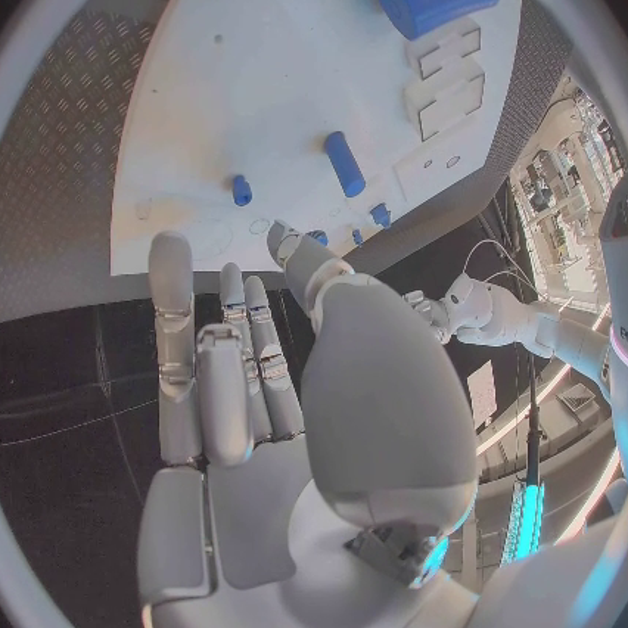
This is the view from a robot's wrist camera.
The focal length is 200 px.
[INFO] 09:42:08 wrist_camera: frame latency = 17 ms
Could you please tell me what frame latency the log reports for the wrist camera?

The log reports a frame latency of 17 ms.

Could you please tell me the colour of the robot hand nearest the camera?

Light grey

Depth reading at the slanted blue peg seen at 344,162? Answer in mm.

121 mm.

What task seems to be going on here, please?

A robot seems to be reaching towards a table to handle the small parts on it.

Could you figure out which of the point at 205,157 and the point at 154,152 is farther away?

The point at 205,157.

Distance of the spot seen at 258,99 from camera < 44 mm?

No.

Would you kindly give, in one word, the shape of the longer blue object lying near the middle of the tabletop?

Cylindrical

